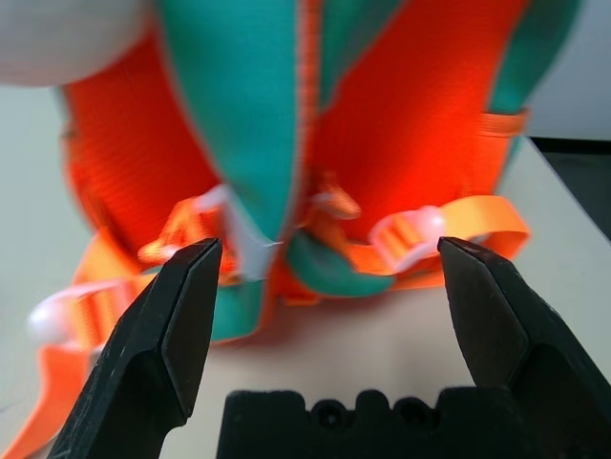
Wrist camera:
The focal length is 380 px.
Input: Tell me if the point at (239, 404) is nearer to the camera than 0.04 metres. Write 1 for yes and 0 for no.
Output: 0
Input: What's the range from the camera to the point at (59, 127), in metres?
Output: 0.394 metres.
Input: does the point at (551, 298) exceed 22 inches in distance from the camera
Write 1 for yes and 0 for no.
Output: 0
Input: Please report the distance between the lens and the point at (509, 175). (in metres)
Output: 0.390 metres.
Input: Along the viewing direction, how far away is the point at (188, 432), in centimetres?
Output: 20.1 centimetres.
